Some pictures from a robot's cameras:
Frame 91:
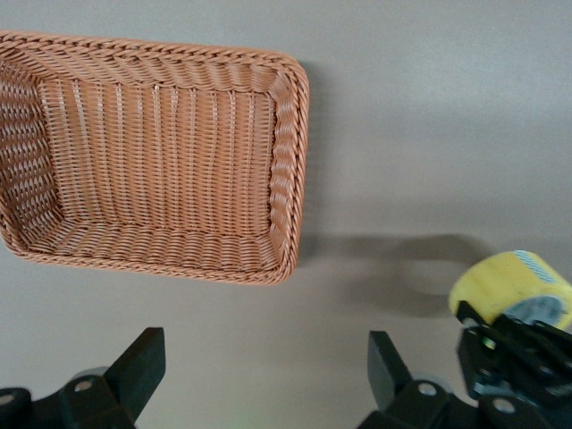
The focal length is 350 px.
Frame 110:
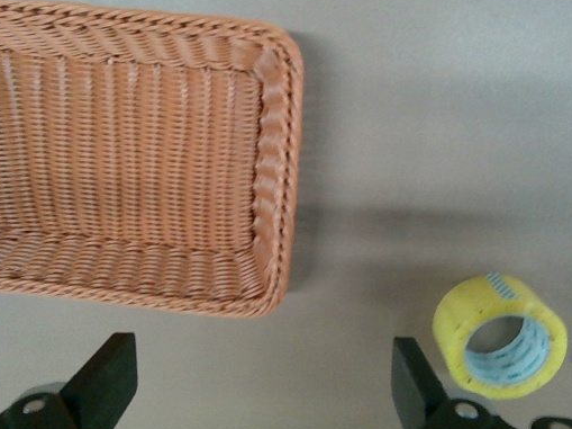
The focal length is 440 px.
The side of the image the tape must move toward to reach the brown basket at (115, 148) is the left.
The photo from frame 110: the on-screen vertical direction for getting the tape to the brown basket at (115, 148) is up
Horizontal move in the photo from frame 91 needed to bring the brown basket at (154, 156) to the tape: right.
